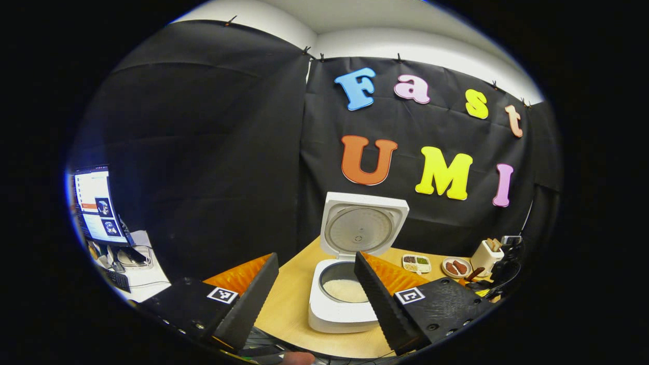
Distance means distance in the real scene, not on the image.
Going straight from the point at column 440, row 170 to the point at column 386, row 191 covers 13.4 in.
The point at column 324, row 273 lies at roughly 15.4 in from the camera.
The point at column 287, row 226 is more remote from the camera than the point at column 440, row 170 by 10.2 in.
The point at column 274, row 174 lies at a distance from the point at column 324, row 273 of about 25.3 in.
